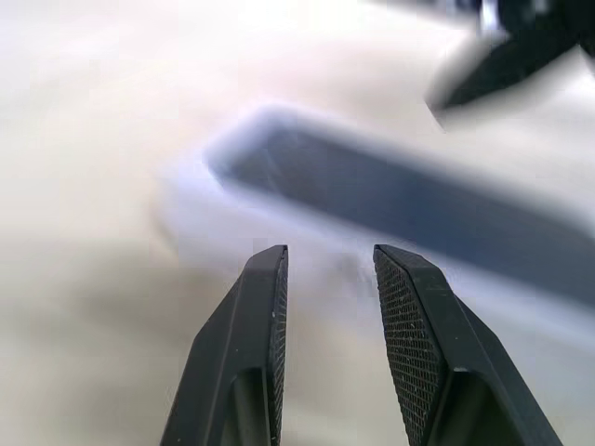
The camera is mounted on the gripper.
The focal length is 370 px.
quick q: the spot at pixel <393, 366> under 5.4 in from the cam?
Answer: Yes
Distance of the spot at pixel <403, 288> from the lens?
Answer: 2.9 in
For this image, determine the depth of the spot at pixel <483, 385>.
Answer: 2.2 in
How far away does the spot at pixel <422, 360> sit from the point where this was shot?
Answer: 2.5 in
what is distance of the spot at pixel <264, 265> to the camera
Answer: 3.1 in
